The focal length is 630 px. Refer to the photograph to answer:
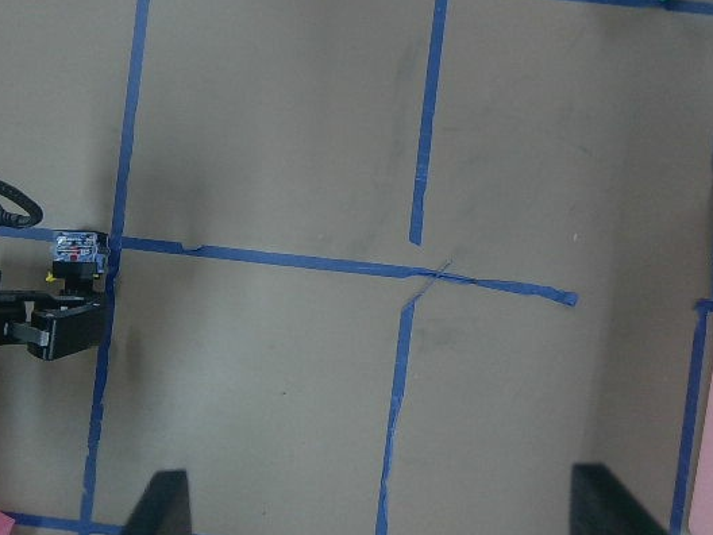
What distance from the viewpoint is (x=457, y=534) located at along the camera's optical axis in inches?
20.42

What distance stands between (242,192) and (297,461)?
22.4 centimetres

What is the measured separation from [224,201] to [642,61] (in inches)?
14.02

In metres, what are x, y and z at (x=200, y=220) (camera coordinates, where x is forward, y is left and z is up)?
(0.507, 0.128, 0.038)

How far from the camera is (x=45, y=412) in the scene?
0.508 metres

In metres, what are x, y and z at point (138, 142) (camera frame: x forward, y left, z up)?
(0.504, 0.178, 0.102)

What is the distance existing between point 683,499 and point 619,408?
0.091 metres

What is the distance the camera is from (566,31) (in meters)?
0.510

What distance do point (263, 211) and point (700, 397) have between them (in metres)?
0.385

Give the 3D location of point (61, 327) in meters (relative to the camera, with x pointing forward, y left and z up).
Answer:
(0.404, 0.194, -0.040)

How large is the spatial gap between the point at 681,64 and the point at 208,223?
404mm

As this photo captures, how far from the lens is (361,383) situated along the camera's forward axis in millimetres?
513

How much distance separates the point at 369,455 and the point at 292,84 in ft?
1.014

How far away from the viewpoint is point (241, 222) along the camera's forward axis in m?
0.508

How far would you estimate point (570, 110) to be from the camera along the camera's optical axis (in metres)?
0.512

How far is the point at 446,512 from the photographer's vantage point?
518 mm

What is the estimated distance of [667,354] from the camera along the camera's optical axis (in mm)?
520

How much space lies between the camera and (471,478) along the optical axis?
51.8cm
